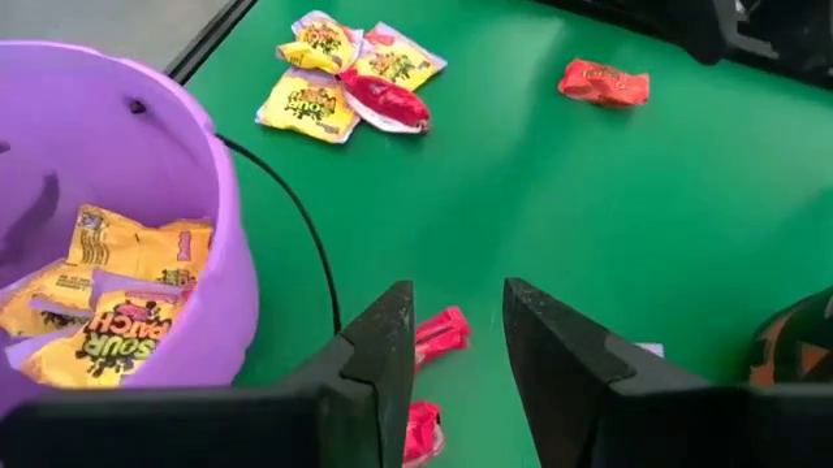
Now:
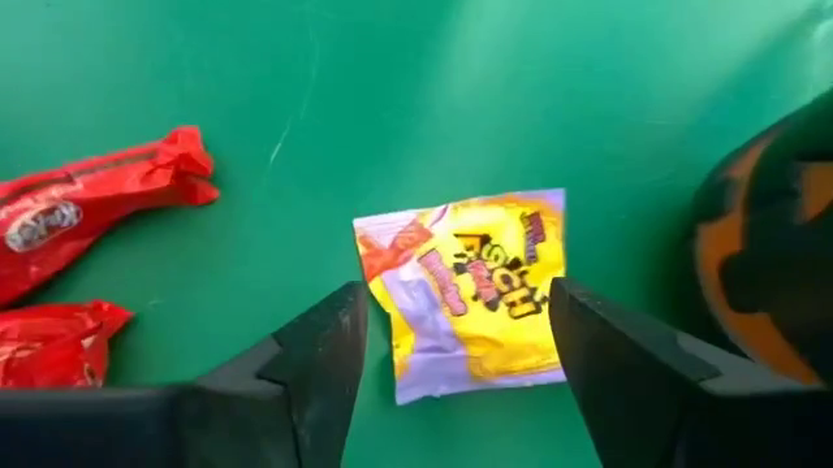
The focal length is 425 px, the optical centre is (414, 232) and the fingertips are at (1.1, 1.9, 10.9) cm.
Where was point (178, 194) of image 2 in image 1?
[459, 344]
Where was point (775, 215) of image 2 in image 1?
[790, 368]
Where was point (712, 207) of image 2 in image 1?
[757, 357]
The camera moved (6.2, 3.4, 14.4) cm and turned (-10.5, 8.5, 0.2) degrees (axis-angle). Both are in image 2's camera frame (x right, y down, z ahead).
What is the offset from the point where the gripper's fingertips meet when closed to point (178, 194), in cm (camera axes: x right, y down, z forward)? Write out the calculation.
Match in image 1: (459, 344)
Lens distortion: small
Without the rotation = (459, 344) rotated by (10.5, -8.5, -0.2) degrees = (395, 263)
Disparity in x = 395 - 178 = 217 px
Pixels from centre = 395 - 414 = -19 px
Depth = (focal length * move right - pixels from centre * move ahead) / disparity = (425 * 6.2 - (-19) * 14.4) / 217 = (2635 - (-273.6)) / 217 = 2908.6 / 217 = 13.4 cm
Right of the camera = (x - centre x) * depth / focal length = (178 - 414) * 13.4 / 425 = -7.4 cm
Down from the camera = (y - centre y) * depth / focal length = (194 - 232) * 13.4 / 425 = -1.2 cm
Offset = (right, down, depth) - fingertips = (-7.4, -1.2, 13.4) - (1.1, 1.9, 10.9) = (-8.5, -3.1, 2.5) cm
Between the fingers? no
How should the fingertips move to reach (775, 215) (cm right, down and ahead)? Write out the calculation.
Match in image 1: (790, 368)
Lens distortion: small
Without the rotation = (790, 368) rotated by (10.5, -8.5, -0.2) degrees = (679, 275)
Disparity in x = 679 - 775 = -96 px
Pixels from centre = 679 - 414 = 265 px
Depth = (focal length * move right - pixels from centre * move ahead) / disparity = (425 * 6.2 - 265 * 14.4) / (-96) = (2635 - 3816) / (-96) = -1181 / (-96) = 12.3 cm
Right of the camera ~ 10.6 cm
Down from the camera ~ -0.5 cm
Offset = (right, down, depth) - fingertips = (10.6, -0.5, 12.3) - (1.1, 1.9, 10.9) = (9.5, -2.4, 1.4) cm
Between the fingers? no
